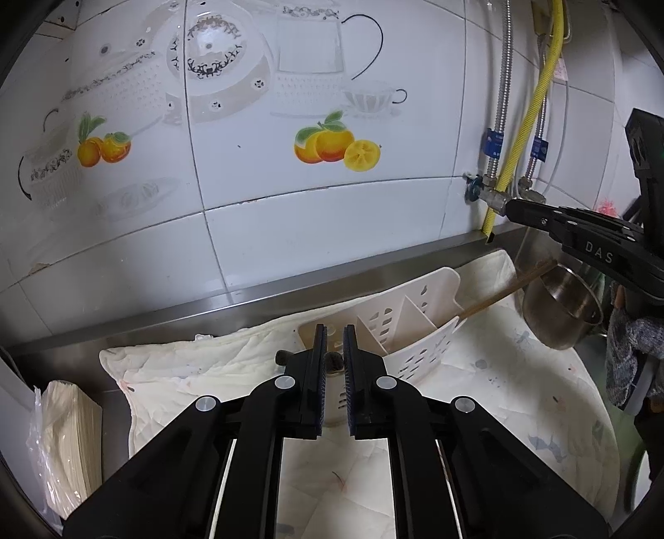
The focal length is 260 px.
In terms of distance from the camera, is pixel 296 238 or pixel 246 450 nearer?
pixel 246 450

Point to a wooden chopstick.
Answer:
(504, 292)

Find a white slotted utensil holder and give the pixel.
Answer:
(408, 332)

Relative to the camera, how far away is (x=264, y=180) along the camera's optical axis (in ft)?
0.789

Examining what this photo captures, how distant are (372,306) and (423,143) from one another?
21.2cm

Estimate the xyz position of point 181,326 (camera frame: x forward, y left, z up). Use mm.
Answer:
(261, 182, -70)

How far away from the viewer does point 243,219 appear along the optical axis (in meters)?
0.255

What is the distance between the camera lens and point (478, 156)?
32.7 centimetres

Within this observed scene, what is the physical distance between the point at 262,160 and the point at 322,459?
330 mm

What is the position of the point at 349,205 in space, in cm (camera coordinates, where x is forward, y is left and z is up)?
(29.8, -1.8, 7.4)

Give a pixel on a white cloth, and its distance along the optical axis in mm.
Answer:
[199,372], 281 mm

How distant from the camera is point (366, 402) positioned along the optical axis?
74mm

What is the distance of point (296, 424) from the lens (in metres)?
0.066

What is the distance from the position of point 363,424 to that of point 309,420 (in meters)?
0.016

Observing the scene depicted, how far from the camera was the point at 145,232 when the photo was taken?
212 mm

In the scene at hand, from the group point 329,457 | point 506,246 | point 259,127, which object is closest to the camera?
point 259,127

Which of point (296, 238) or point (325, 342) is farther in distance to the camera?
point (296, 238)

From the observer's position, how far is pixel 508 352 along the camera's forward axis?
1.109 ft

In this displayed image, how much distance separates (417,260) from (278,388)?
0.333m

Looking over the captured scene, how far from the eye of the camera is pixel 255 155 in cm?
22.1

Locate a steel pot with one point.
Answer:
[560, 310]
